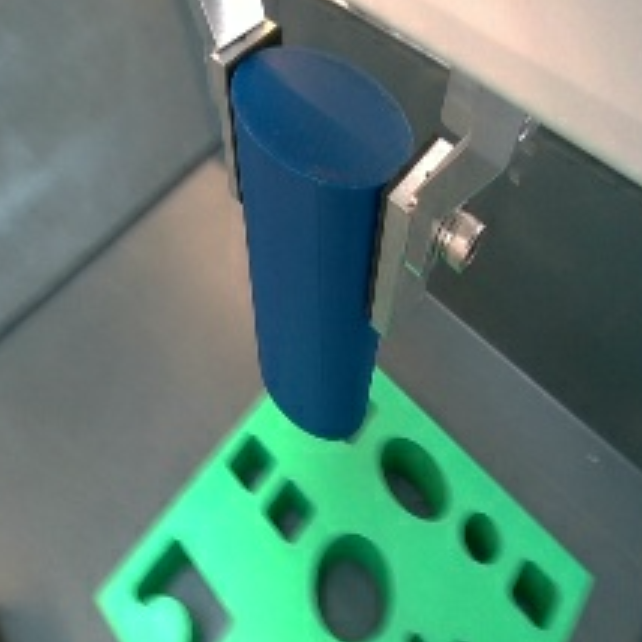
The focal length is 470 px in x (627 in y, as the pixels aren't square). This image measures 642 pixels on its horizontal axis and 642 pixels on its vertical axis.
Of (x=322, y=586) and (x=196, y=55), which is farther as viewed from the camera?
(x=196, y=55)

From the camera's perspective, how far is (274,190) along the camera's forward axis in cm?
11.7

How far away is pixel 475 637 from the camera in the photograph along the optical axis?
0.284 metres

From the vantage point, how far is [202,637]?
0.319 metres

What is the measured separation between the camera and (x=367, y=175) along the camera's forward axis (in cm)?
11.2

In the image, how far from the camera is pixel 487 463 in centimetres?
38.7

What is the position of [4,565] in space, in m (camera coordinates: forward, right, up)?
(0.341, -0.243, -0.141)

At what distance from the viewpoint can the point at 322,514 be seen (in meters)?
0.316

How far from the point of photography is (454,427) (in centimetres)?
40.0

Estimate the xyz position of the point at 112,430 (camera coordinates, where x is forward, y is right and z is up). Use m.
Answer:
(0.392, -0.180, -0.071)

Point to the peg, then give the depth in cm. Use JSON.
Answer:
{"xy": [310, 235], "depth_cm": 12.0}

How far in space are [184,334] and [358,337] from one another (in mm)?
324

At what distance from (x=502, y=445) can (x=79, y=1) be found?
0.498 m

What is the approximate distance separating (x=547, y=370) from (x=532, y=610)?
0.152 metres

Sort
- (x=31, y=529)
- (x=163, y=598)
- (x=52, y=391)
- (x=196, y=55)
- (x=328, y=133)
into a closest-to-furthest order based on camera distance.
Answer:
(x=328, y=133) → (x=163, y=598) → (x=31, y=529) → (x=52, y=391) → (x=196, y=55)

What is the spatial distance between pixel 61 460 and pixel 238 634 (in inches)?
7.98

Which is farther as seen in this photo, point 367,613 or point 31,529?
point 31,529

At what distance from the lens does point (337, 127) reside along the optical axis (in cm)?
12.0
